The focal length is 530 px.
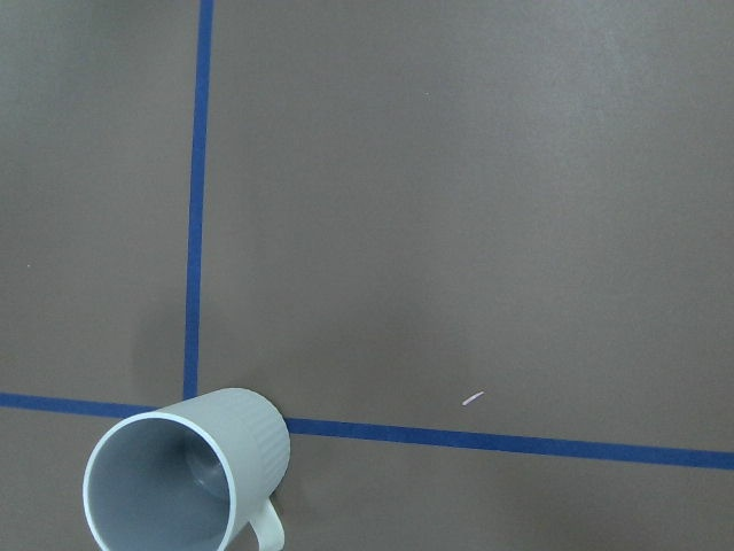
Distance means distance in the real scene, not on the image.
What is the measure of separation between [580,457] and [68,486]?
0.348m

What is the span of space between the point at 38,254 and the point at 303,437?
23.5 cm

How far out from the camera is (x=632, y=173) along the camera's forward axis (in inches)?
12.67

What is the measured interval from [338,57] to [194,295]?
0.618 ft

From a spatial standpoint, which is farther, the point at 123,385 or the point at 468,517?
the point at 123,385

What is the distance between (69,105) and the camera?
1.269ft

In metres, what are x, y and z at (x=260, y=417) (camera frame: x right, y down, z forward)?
(-0.066, 0.088, 0.324)

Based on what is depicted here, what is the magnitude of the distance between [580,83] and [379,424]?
24.9cm

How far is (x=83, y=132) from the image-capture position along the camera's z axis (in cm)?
38.4

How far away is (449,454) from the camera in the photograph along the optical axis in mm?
333

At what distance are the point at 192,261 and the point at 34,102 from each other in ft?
0.571

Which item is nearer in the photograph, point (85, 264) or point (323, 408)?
point (323, 408)

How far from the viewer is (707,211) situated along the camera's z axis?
0.314 m

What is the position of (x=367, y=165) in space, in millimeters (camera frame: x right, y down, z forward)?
(-1, -71, 349)

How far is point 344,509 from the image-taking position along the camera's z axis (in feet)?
1.123

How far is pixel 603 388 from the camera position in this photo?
1.048 feet

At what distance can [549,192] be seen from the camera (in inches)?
12.97

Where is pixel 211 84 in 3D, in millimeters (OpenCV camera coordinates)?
(-109, -132, 369)

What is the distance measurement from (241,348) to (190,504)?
0.100m

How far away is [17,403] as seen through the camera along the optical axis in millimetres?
384

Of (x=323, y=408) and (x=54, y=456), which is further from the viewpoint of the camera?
(x=54, y=456)
